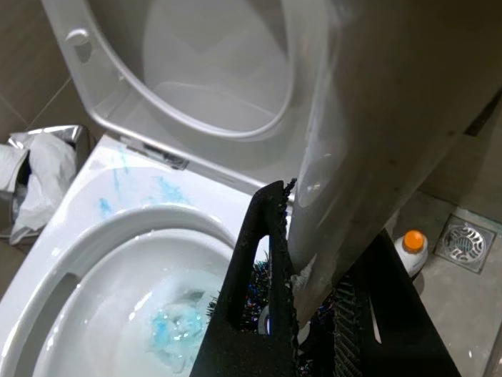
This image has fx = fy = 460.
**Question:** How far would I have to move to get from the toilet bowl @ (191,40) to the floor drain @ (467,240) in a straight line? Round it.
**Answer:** Roughly 76 centimeters.

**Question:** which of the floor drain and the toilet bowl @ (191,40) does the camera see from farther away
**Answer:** The floor drain.

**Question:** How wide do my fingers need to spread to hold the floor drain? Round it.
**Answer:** Roughly 10 centimeters.

